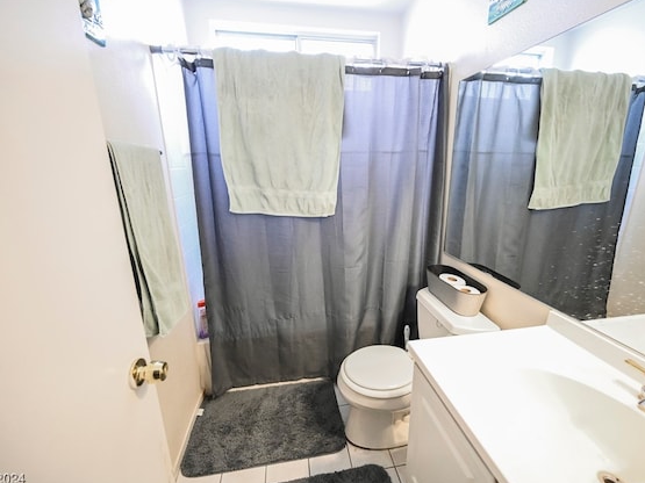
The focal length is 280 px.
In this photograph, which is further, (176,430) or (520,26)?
(176,430)

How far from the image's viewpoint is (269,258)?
1593 millimetres

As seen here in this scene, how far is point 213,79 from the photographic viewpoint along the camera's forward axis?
4.42ft

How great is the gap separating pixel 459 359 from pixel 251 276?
1143 millimetres

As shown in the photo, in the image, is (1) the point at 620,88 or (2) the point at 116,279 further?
(1) the point at 620,88

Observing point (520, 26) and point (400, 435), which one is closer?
point (520, 26)

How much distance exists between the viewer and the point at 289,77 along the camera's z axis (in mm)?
1316

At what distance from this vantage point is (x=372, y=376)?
1.31 metres

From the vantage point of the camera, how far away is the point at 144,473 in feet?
2.18

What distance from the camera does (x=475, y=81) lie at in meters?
1.28

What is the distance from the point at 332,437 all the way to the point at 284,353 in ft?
1.76

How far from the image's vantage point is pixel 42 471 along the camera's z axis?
396mm

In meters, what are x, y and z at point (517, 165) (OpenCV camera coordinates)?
(0.83, -0.32, 1.14)

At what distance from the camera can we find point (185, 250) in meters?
1.55

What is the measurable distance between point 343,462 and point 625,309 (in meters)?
1.32

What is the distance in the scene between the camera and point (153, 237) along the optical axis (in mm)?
1023

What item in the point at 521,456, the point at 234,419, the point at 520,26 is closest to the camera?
the point at 521,456

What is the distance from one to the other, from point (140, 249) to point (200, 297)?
897 mm

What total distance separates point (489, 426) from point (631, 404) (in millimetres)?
361

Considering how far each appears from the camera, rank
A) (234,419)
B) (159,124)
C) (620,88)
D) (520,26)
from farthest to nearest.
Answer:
1. (234,419)
2. (159,124)
3. (520,26)
4. (620,88)

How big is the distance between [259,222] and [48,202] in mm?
1106

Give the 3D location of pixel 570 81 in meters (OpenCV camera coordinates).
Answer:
(0.83, -0.53, 0.88)

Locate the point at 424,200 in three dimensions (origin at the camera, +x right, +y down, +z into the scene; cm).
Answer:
(60, -24, 158)
